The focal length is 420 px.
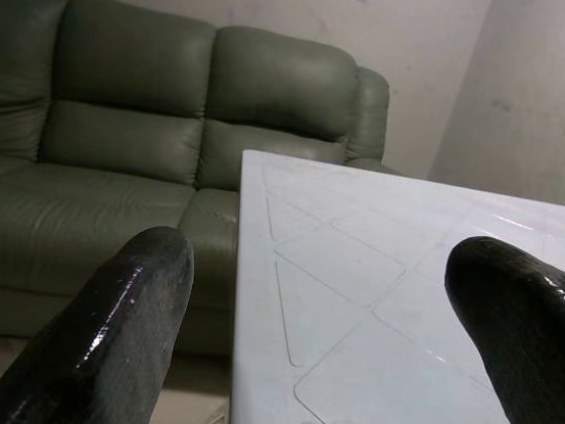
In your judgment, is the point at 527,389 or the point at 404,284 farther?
the point at 404,284

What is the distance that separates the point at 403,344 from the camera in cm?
29.4

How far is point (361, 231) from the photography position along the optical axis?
1.623 ft

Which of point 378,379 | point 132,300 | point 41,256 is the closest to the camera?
point 132,300

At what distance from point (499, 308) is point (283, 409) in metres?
0.167

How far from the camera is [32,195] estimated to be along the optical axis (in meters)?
1.042

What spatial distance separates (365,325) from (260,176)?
0.369 meters

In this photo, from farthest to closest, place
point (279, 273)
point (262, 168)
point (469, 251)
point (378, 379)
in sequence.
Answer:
point (262, 168)
point (279, 273)
point (378, 379)
point (469, 251)

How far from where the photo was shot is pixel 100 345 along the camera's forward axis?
0.060m

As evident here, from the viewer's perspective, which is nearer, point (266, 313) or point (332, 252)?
point (266, 313)

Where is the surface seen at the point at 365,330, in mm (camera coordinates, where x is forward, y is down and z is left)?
(301, 86, -61)

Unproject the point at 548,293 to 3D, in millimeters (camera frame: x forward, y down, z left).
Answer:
(70, 14, -46)

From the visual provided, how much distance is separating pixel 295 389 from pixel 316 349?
0.134ft

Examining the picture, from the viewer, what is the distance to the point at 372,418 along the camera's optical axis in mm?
224

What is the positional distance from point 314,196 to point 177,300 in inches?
19.83

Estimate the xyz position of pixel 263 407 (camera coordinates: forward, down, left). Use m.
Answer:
(0.218, 0.102, 0.010)

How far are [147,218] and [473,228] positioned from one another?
0.760m

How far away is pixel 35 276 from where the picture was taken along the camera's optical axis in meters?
0.968

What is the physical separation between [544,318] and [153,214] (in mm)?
1083

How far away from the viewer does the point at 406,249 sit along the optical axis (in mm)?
469

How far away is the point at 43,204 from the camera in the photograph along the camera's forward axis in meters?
1.005

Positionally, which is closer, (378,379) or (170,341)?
(170,341)

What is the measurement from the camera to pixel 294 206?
1.749ft
